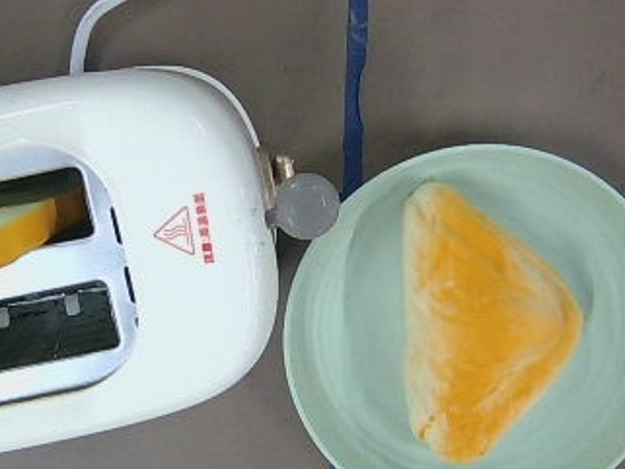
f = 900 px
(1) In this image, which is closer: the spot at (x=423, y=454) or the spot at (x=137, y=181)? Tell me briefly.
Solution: Going with the spot at (x=137, y=181).
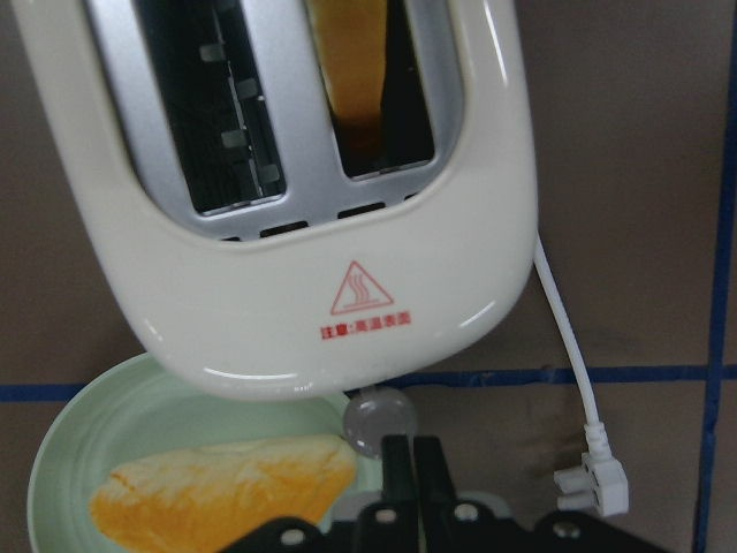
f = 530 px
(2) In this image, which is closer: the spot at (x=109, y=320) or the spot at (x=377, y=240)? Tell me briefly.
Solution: Going with the spot at (x=377, y=240).
